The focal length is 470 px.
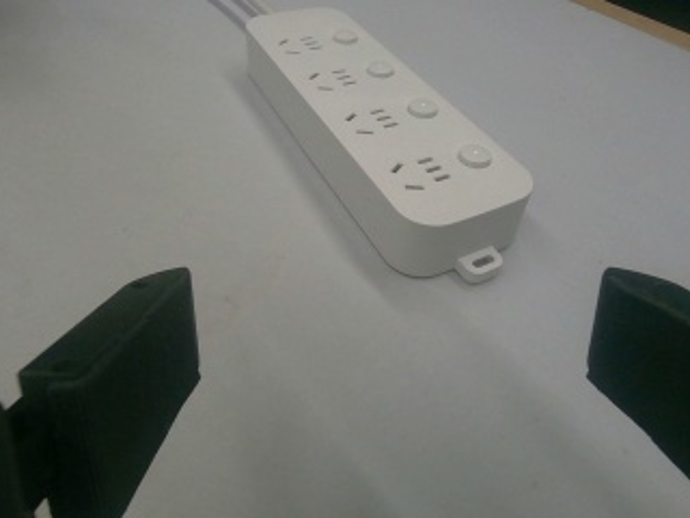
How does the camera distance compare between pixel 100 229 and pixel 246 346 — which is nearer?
pixel 246 346

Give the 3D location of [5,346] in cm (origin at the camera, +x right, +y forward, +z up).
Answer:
(-12.2, 16.6, -3.1)

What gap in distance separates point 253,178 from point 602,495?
7.65 inches

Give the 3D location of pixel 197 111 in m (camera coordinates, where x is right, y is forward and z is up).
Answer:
(-0.086, 0.272, 0.086)

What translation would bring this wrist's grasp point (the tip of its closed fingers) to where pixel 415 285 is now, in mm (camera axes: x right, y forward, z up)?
(22, 87, -5)

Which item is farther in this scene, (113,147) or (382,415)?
(113,147)

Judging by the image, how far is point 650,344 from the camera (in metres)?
0.08

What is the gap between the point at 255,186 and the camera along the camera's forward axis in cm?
23.2

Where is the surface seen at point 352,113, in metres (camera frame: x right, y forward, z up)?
(0.004, 0.225, 0.070)

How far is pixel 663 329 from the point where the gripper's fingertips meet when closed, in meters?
0.06

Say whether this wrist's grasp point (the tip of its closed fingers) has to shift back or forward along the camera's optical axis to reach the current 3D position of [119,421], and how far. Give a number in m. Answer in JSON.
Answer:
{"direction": "back", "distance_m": 0.047}

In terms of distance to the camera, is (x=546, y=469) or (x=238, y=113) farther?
(x=238, y=113)

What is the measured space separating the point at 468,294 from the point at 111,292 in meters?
0.14

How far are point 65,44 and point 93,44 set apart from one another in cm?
1.8

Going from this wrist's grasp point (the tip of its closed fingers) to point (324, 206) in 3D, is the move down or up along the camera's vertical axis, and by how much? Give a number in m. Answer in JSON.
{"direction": "up", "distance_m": 0.032}

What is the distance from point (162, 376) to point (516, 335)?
147 millimetres

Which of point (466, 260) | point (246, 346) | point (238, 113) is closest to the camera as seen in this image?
point (246, 346)

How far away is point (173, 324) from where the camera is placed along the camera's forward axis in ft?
0.27

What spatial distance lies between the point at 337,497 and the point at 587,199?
19.5 cm

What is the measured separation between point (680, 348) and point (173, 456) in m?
0.14

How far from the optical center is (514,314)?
0.19 m

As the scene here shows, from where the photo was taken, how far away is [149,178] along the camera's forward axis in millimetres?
231

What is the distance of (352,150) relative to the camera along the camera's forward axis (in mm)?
206

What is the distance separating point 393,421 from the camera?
16.0 centimetres

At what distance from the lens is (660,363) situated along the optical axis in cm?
7.9

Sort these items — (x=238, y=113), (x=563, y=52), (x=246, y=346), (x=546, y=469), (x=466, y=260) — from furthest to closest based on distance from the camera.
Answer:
(x=563, y=52)
(x=238, y=113)
(x=466, y=260)
(x=246, y=346)
(x=546, y=469)

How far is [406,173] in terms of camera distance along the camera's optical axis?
197 millimetres
